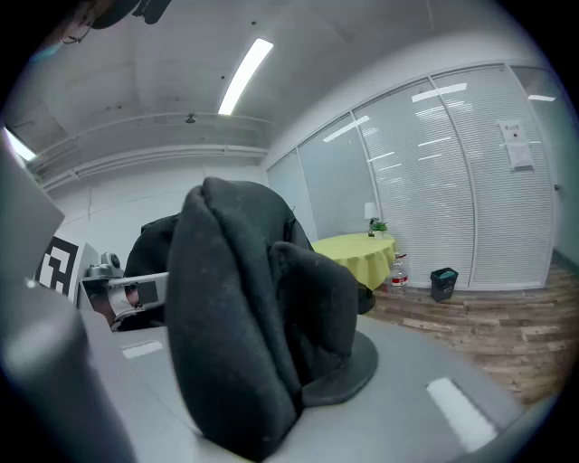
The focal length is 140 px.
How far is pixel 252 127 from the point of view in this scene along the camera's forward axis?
2.63m

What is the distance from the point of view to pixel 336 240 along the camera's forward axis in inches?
67.07

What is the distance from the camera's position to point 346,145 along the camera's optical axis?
1.67 meters

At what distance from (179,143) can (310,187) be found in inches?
110.33

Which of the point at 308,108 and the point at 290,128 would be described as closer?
the point at 308,108

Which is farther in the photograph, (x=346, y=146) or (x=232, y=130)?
(x=232, y=130)

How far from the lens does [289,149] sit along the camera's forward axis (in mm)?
2478

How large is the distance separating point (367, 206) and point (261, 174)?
2.79 metres

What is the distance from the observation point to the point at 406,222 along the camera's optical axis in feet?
4.41

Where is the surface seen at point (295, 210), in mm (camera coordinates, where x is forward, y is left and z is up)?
(2743, -106, 447)

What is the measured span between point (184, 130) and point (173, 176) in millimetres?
1000

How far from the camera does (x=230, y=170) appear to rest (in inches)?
116.15

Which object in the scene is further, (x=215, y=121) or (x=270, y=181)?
(x=270, y=181)

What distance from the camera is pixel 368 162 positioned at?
1515 millimetres

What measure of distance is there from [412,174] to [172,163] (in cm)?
414.4

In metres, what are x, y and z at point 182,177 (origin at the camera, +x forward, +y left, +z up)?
(2.341, 2.286, 1.159)

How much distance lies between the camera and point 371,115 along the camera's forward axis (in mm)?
1288

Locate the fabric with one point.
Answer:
(245,334)
